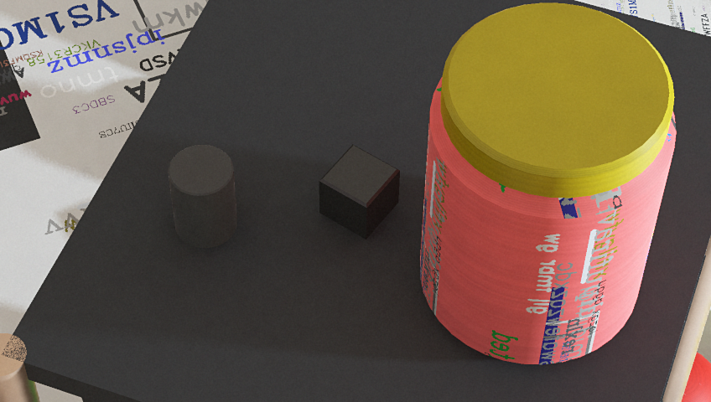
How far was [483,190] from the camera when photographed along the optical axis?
58.1cm

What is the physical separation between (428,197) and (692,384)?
51.0cm

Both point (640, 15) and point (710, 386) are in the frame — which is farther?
point (640, 15)

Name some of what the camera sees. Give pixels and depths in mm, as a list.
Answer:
- jar (544, 181): 566 mm

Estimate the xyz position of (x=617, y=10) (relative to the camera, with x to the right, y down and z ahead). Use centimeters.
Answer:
(21.0, -15.3, 137.5)

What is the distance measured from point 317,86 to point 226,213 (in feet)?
0.299

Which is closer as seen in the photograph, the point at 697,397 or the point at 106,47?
the point at 697,397

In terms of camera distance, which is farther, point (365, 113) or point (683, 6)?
point (683, 6)

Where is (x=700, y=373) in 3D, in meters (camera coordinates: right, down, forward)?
(0.220, 0.110, 1.091)

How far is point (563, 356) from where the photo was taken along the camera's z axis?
2.121 feet

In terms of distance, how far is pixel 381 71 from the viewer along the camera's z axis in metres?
0.746

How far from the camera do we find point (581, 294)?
2.017ft

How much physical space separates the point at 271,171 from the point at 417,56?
0.294 ft

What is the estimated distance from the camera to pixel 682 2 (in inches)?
54.34

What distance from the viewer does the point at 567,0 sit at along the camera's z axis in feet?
2.537

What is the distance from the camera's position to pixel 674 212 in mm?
701

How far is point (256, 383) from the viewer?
2.132 ft

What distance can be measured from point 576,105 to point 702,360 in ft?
1.835
